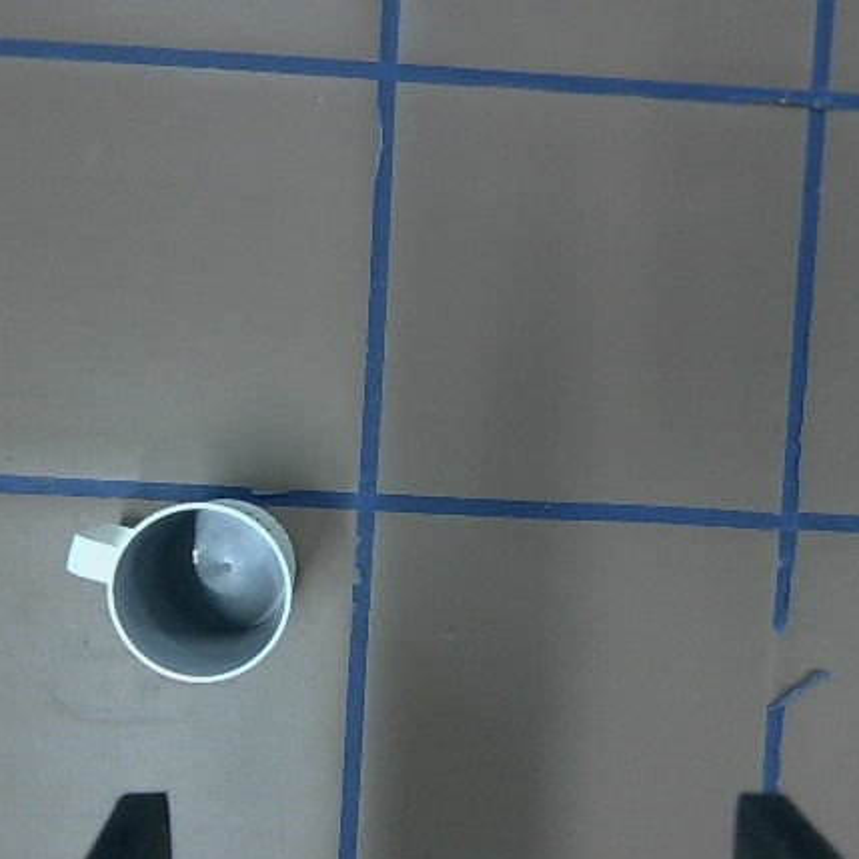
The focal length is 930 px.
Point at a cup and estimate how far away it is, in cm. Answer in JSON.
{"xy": [197, 579], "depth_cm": 52.0}
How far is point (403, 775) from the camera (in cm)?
52.6
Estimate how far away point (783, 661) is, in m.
0.531
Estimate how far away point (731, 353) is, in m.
0.524
